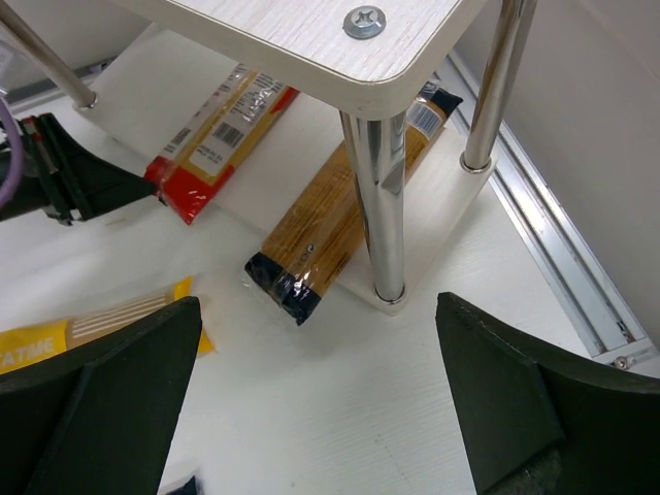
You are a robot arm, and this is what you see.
Tell me the distance between the camera and the surface at (120, 324).
A: 19.2 cm B: 28.5 cm C: 42.4 cm
C
I want the one farther from the camera, the surface at (44, 338) or the surface at (644, 107).
A: the surface at (44, 338) B: the surface at (644, 107)
A
Tell me the distance from the viewpoint to the surface at (552, 317).
A: 86.2 cm B: 40.8 cm C: 19.3 cm
B
what is distance of the surface at (122, 190) to the camera
A: 20.0 cm B: 9.8 cm C: 82.8 cm D: 40.7 cm
D
Please determine how far apart the surface at (122, 190) and the surface at (374, 344) are.
A: 17.5 cm B: 30.0 cm
B
Guess how far the surface at (374, 344) is from the lens.
A: 42.0 cm B: 413.5 cm C: 192.9 cm D: 90.0 cm
A
Compute the depth of the surface at (176, 162) in camera coordinates.
A: 75.4 cm B: 13.5 cm C: 42.5 cm D: 24.0 cm
C
